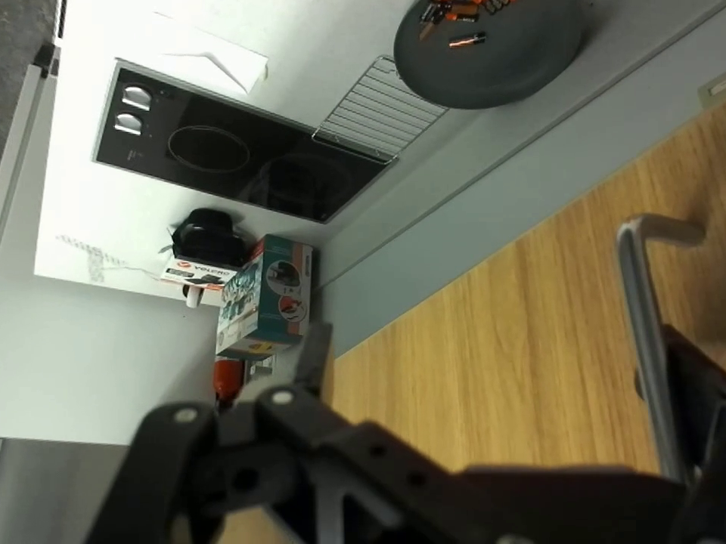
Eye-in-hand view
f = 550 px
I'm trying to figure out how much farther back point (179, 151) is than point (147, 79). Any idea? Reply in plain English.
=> About 17.6 cm.
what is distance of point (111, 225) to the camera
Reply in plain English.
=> Approximately 131.3 cm.
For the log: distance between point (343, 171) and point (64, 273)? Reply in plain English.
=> They're about 95.9 cm apart.
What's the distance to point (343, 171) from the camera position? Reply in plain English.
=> Maybe 109.2 cm.
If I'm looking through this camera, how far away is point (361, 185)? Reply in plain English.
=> Roughly 114.0 cm from the viewpoint.
